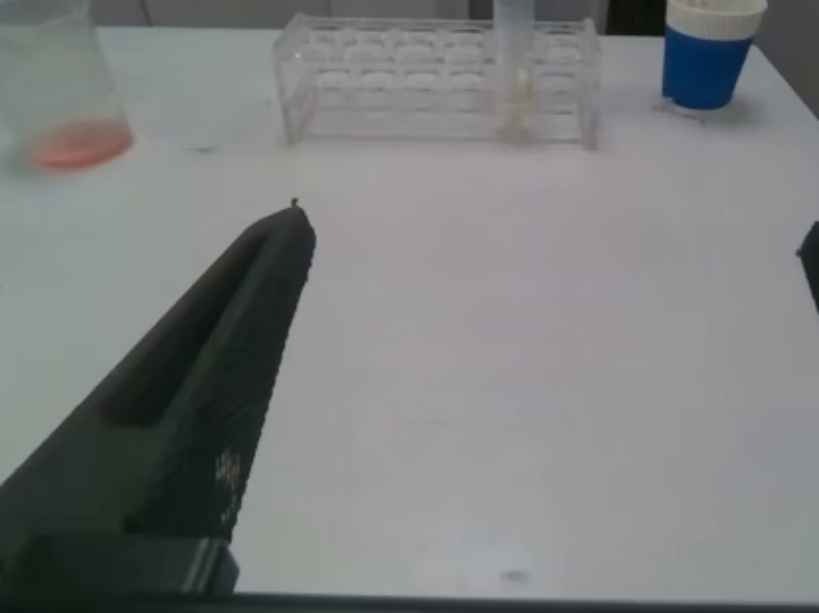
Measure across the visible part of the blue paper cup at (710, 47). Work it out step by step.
Actual span: about 6.4 cm
Endpoints: (664, 45), (747, 50)
Span in pixels = sqrt((747 - 664)^2 + (50 - 45)^2) = 83 px
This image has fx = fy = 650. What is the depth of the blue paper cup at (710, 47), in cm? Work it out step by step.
Depth = focal length * actual span / span in pixels = 650 * 6.4 / 83 = 50.1 cm
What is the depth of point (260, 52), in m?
0.635
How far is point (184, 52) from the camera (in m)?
0.633
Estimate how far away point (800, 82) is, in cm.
159.5
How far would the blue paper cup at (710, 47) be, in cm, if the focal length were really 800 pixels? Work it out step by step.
Depth = focal length * actual span / span in pixels = 800 * 6.4 / 83 = 61.7 cm
